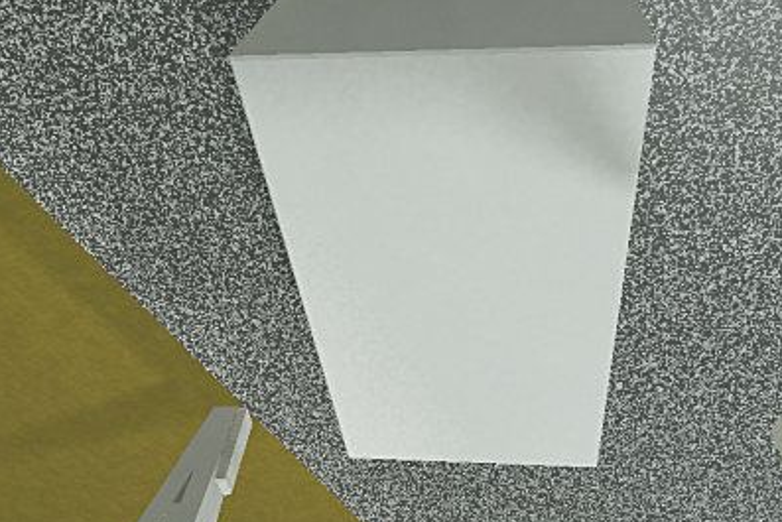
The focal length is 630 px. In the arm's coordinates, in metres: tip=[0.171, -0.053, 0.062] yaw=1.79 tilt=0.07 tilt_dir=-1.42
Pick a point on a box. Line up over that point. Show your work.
Box: at (457, 188)
Spot straight below the gripper: (513, 225)
Error right in the image ≈ -0.014 m
Error up in the image ≈ 0.011 m
Image right, in the arm's axes = (cos(yaw), sin(yaw)) = (cos(1.79), sin(1.79)) = (-0.217, 0.976)
Image up, in the arm's axes = (-sin(yaw), cos(yaw)) = (-0.976, -0.217)
Move = error right × image right + error up × image up = -0.014 × (-0.217, 0.976) + 0.011 × (-0.976, -0.217) = (-0.008, -0.016) m
New position = tip + move = (0.171, -0.053) + (-0.008, -0.016) = (0.163, -0.069) m
Length of the move = √((-0.008)² + (-0.016)²) = 0.018 m
Lined up already (within 0.02 m)? 0.018 < 0.02, so yes
